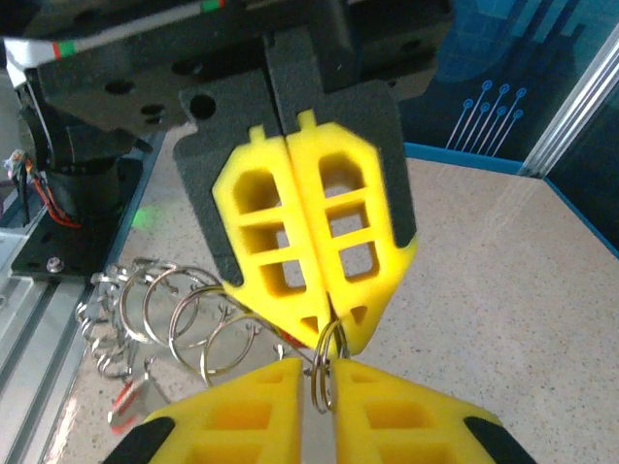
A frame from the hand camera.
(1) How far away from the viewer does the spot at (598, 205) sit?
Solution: 26.7 inches
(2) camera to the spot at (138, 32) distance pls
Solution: 3.3 inches
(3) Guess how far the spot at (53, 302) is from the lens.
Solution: 12.8 inches
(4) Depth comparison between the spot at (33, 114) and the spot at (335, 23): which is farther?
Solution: The spot at (33, 114)
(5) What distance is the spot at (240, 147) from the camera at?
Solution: 3.5 inches
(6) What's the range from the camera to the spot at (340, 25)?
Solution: 3.3 inches
